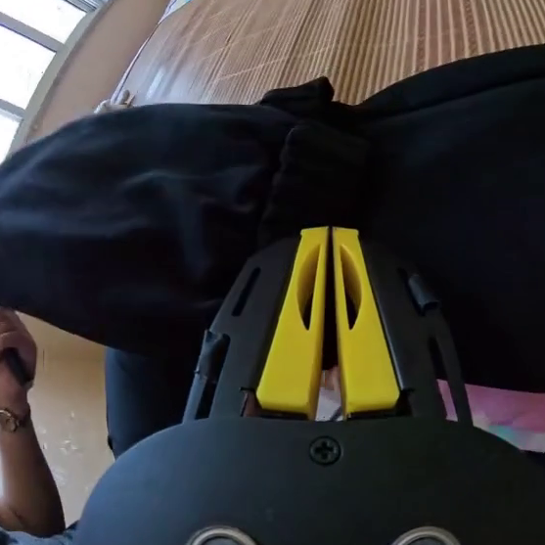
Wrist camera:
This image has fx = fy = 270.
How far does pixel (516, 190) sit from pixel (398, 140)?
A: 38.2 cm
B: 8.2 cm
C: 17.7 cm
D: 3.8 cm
B
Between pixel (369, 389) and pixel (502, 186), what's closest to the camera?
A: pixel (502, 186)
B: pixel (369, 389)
B
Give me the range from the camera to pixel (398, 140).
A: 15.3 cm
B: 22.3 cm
A
